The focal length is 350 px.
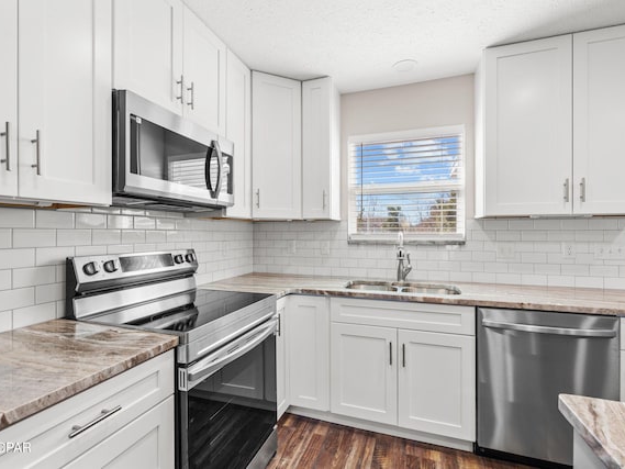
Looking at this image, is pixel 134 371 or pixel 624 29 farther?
pixel 624 29

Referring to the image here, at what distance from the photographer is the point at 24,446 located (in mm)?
752

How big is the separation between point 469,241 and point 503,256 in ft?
0.80

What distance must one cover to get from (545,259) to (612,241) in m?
0.38

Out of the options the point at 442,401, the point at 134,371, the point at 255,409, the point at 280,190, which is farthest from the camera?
the point at 280,190

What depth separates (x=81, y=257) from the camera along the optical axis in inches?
58.2

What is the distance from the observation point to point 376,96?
284 cm

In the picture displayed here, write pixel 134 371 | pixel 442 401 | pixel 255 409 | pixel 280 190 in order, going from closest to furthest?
pixel 134 371 → pixel 255 409 → pixel 442 401 → pixel 280 190

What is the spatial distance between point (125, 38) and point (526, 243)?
262 cm

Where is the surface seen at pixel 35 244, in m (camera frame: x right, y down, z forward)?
(-1.11, 0.04, 1.36)

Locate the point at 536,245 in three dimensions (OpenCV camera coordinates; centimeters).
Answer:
(153, 8, 242)

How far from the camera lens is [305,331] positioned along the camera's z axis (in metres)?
2.27

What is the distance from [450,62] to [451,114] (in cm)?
38

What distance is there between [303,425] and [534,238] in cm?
199

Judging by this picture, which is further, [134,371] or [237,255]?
[237,255]

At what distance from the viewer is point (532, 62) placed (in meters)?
2.15

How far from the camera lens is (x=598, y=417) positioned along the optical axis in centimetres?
73

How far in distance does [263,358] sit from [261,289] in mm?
488

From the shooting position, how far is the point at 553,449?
5.96 feet

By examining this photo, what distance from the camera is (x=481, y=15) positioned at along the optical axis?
6.24 feet

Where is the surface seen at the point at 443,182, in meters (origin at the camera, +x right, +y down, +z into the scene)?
(1.00, -0.40, 2.70)

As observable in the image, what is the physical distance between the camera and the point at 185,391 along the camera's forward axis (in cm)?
122

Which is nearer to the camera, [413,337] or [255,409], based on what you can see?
[255,409]
